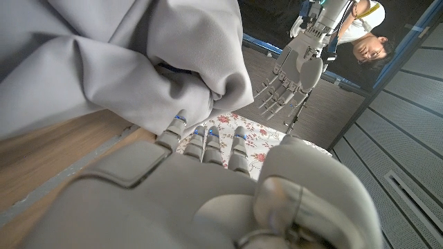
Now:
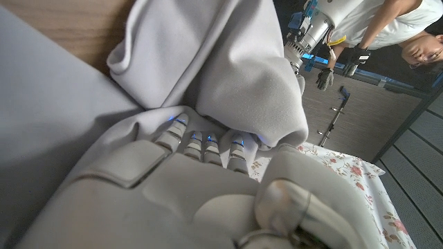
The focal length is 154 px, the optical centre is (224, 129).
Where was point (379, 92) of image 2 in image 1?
[335, 89]
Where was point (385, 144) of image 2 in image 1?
[337, 136]
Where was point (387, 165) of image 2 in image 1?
[338, 154]
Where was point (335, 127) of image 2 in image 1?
[299, 119]
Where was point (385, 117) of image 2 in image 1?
[339, 112]
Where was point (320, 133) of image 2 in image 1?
[286, 125]
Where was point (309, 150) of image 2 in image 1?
[272, 135]
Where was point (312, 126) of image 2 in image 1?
[279, 118]
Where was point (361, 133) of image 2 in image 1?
[319, 125]
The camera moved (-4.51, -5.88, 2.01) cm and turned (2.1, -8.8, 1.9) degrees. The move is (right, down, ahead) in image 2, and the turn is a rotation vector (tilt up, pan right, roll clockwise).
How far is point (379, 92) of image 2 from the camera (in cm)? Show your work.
In image 1: (335, 89)
Lens distortion: small
Without the rotation = (335, 89) rotated by (-2.1, 8.8, -1.9) degrees = (373, 85)
Disparity in y = 85 - 92 = -7 px, too small to triangulate
Depth by eye ≈ 152.1 cm
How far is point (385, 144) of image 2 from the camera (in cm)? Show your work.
In image 1: (337, 136)
Lens distortion: small
Without the rotation = (337, 136) rotated by (-2.1, 8.8, -1.9) degrees = (379, 138)
Disparity in x = 379 - 385 = -6 px, too small to triangulate
Depth by eye ≈ 170.0 cm
